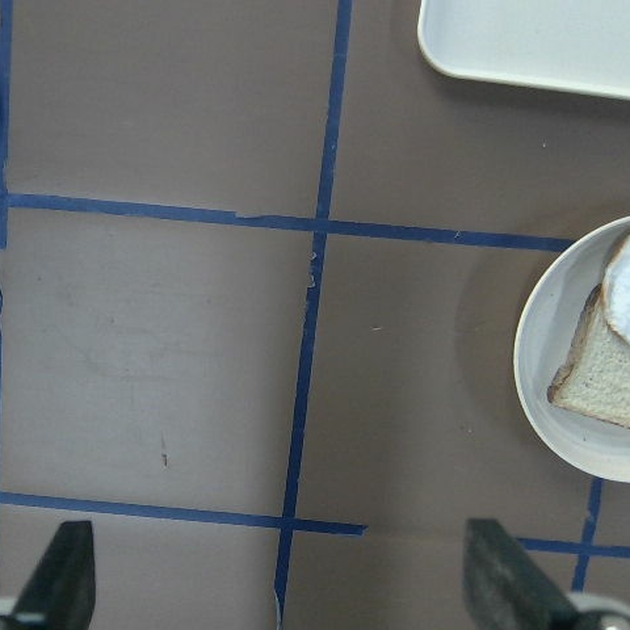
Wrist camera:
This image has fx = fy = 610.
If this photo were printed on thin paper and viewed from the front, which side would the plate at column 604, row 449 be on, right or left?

Right

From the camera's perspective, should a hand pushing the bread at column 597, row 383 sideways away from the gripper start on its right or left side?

Left

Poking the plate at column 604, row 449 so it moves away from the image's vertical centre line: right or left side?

Left

